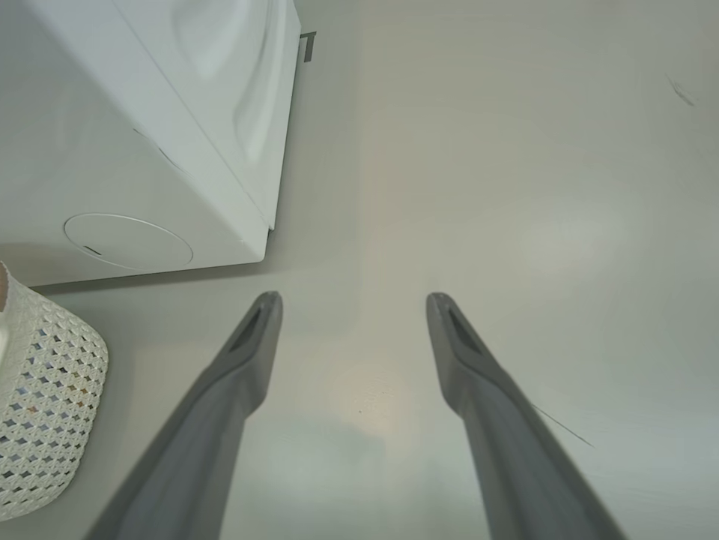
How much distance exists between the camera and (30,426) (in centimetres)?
27.3

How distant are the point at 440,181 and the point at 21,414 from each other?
0.456 meters

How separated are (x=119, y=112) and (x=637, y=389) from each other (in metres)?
0.411

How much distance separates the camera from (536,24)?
54.7 cm

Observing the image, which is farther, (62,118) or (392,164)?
(392,164)

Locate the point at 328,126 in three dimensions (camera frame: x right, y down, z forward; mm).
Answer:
(-46, -198, 527)

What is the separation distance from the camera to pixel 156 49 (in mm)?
244

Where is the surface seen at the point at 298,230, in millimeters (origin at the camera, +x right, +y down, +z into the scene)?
(-75, -46, 438)

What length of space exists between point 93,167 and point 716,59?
2.158 ft

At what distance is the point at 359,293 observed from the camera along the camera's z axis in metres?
0.378

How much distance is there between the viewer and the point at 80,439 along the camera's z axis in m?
0.326

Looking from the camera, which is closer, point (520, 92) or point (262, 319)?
point (262, 319)

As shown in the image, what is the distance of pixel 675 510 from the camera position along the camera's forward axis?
0.242m

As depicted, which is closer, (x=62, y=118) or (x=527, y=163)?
(x=62, y=118)

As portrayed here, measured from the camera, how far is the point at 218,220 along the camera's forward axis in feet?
1.039

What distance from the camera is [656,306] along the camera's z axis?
31.6 cm

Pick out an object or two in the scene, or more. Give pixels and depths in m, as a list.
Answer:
- basket (40, 375): 0.288 m

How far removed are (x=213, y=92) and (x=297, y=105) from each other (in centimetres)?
27.3
